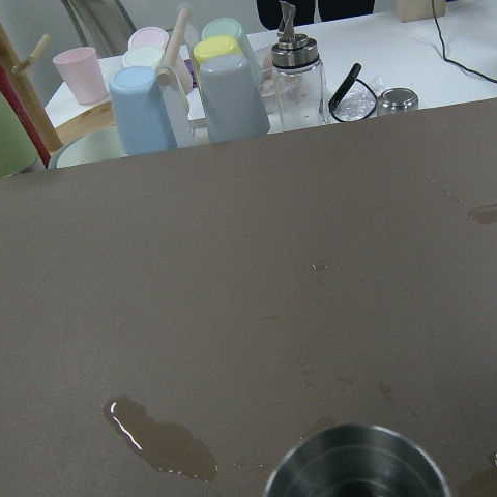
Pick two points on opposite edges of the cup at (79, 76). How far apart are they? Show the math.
Actual size ≈ 6.2 cm
Edges: (66, 81), (99, 70)
Size in the image = sqrt((99 - 66)^2 + (81 - 70)^2) = 35 px
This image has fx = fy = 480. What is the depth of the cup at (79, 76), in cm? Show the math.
Distance = focal length * actual size / size in the image = 480 * 6.2 / 35 = 85.0 cm
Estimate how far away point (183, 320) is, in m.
0.329
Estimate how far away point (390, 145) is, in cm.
46.5
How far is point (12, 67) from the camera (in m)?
0.663
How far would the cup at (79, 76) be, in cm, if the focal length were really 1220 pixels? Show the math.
Distance = focal length * actual size / size in the image = 1220 * 6.2 / 35 = 216.1 cm
